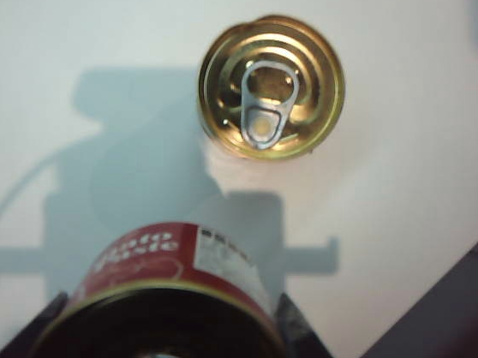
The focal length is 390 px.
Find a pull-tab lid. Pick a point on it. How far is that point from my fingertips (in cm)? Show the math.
Where the fingertips would meet: pixel (173, 309), depth ≈ 9.5 cm
Pull-tab lid: pixel (271, 83), depth ≈ 14.1 cm
Forward = object depth - fingertip depth = 14.1 - 9.5 = 4.6 cm
Right of the fingertips ≈ 3.1 cm
Down from the fingertips ≈ -6.3 cm
Distance = √(forward² + right² + down²) = √(4.6² + 3.1² + (-6.3)²) = 8.4 cm
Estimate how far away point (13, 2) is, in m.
0.211
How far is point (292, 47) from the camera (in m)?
0.138
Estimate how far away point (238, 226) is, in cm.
21.3
